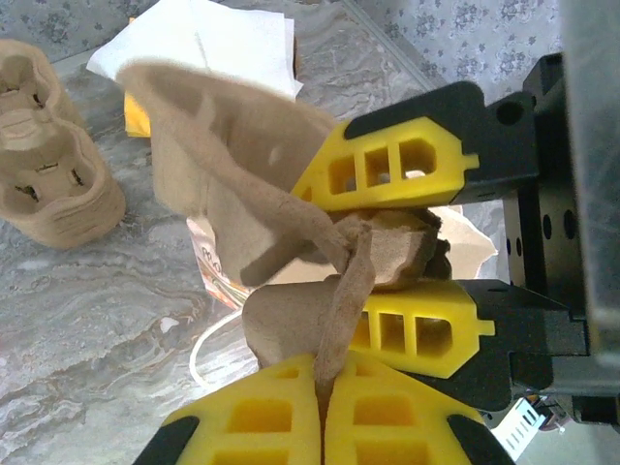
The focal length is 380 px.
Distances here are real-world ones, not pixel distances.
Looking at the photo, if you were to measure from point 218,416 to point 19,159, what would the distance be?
44.5 centimetres

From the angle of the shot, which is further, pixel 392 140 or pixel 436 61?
pixel 436 61

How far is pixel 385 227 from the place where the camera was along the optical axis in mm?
103

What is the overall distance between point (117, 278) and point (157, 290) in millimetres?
51

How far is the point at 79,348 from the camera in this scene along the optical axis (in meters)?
0.445

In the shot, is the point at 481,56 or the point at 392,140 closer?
the point at 392,140

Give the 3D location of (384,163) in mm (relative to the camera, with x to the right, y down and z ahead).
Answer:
(20, -20, 110)

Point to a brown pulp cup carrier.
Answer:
(232, 145)

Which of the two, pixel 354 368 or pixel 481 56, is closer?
pixel 354 368

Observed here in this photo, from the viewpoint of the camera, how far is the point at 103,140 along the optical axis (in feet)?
1.768

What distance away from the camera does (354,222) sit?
10.1 cm

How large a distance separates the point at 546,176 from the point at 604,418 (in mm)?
65

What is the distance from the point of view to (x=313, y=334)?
95 millimetres

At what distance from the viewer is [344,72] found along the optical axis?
2.234 ft

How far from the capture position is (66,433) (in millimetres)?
414

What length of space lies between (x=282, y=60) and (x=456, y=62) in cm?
35.4

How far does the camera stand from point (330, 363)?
0.256 feet

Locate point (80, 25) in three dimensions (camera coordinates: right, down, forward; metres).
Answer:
(-0.352, -0.313, 0.566)
